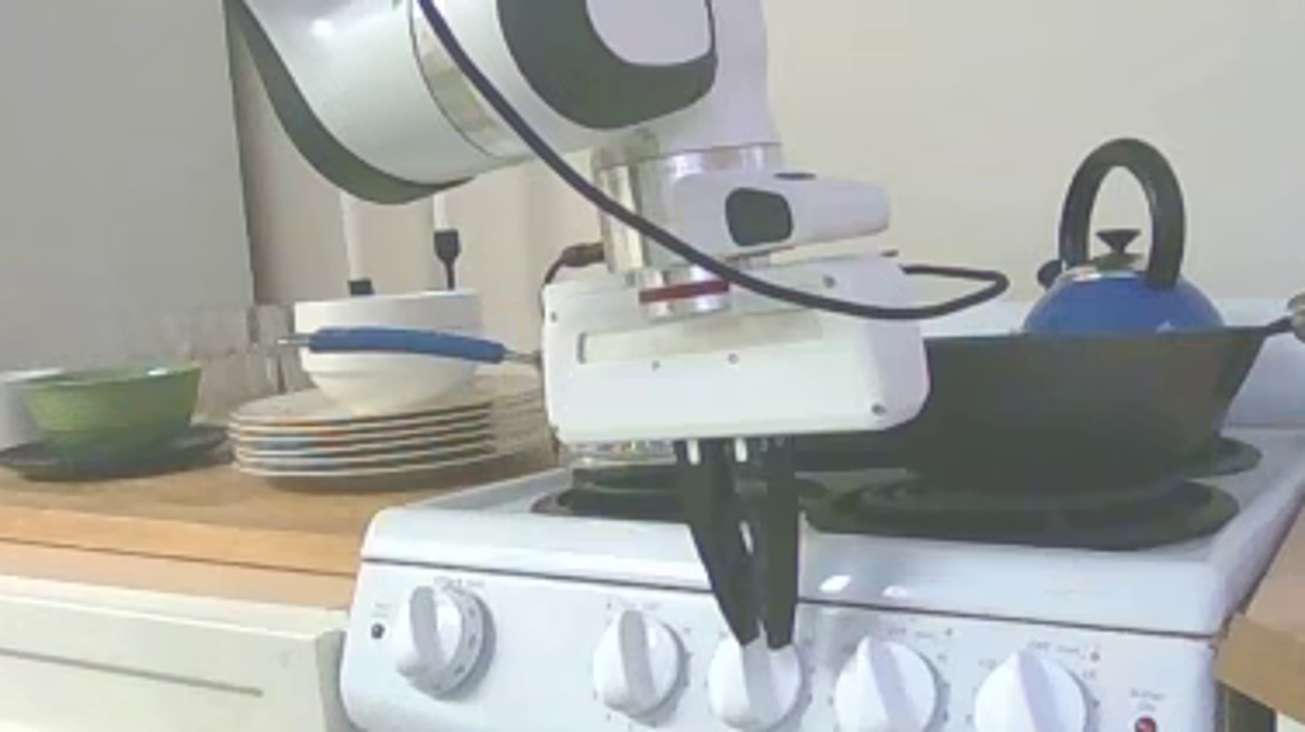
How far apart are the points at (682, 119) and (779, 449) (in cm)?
15.0
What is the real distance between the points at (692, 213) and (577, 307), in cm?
10.2
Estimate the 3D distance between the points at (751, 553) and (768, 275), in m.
0.13
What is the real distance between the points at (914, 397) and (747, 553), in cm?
11.3
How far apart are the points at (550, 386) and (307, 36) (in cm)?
20.0
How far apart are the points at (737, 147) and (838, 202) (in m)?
0.06
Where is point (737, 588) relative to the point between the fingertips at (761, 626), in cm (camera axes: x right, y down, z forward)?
-1.1, -1.9, -0.8
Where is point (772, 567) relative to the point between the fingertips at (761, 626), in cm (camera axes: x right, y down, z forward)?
0.5, -2.9, -1.5
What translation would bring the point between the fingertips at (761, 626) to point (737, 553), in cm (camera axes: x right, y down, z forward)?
-1.1, -3.5, -0.7
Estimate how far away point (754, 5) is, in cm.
59.5
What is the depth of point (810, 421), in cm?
58.4
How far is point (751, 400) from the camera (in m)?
0.60
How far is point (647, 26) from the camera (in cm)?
51.7
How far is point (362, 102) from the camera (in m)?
0.54
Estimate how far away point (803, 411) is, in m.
0.58
